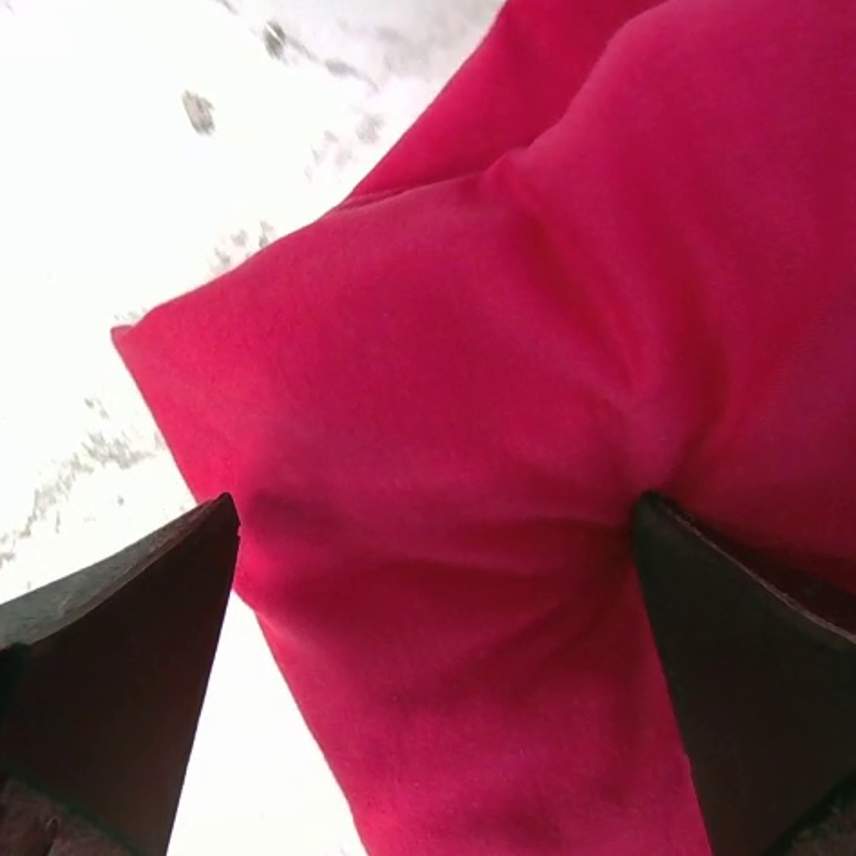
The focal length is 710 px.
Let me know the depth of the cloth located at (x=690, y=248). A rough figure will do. 11cm.
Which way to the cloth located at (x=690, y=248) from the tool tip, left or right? Right.
